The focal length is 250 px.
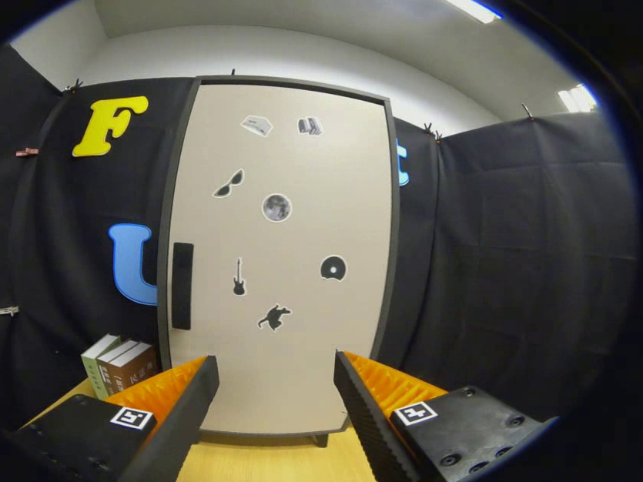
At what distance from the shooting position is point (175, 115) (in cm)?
67.3

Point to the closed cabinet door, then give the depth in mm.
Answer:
(281, 262), 369 mm

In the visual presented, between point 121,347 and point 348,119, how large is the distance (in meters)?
0.75

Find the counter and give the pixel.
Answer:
(269, 466)

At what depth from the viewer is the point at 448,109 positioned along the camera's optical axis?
135.4 cm

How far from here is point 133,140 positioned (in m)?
0.62

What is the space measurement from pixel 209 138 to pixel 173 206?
0.14m

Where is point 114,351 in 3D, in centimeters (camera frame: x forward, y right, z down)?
(37.4, -45.5, 29.2)

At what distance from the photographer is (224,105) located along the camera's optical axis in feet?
1.12

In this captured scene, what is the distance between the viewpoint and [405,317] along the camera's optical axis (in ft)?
3.58

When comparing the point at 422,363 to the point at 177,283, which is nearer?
the point at 177,283

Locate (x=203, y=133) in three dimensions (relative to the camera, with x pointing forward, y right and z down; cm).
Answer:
(33.3, -17.6, -19.8)

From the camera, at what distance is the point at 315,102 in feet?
1.27

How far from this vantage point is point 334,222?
39.3cm

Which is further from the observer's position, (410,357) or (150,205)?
(410,357)

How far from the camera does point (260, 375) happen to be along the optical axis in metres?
0.36

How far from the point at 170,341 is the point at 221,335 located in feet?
0.28

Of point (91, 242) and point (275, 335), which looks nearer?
point (275, 335)

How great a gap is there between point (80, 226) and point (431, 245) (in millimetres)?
1436
